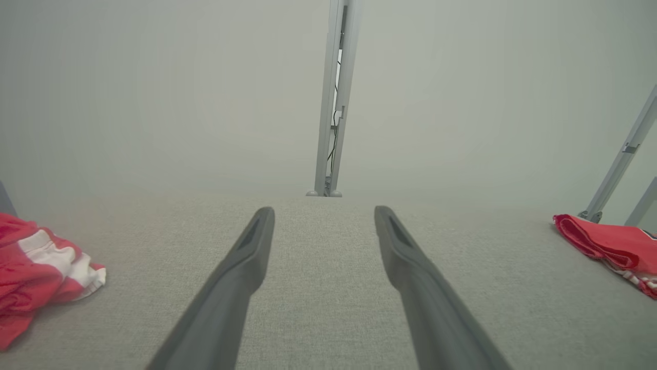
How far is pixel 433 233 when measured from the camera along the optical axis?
1.237 feet

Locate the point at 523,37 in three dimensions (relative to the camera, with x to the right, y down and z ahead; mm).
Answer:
(519, -416, 643)

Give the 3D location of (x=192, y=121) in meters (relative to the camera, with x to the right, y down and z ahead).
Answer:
(-0.361, -0.195, 0.668)

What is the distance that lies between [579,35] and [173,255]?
3.485 feet

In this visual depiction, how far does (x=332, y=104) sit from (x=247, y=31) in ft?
0.87

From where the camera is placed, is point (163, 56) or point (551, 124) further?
point (551, 124)

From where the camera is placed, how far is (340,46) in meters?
0.64

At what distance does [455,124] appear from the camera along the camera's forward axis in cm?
73.7

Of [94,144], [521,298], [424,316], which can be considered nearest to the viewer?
[424,316]

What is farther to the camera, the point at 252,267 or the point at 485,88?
the point at 485,88

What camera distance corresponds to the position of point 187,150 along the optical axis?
0.70 meters

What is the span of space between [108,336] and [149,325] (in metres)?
0.03

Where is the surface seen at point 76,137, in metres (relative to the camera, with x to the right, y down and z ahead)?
(-0.679, -0.155, 0.657)

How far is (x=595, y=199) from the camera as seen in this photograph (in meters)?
0.88

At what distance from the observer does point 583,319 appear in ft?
0.82

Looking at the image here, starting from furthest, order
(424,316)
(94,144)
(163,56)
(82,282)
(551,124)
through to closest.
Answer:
1. (551,124)
2. (94,144)
3. (163,56)
4. (82,282)
5. (424,316)

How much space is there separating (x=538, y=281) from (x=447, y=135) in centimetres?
54.3

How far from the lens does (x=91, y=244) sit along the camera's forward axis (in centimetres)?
29.1

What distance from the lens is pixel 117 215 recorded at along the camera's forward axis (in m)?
0.36

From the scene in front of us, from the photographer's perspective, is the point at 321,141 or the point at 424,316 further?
the point at 321,141

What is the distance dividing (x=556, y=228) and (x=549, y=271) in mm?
170

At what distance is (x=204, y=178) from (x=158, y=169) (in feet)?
0.41

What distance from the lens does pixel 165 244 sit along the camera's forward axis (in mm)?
301
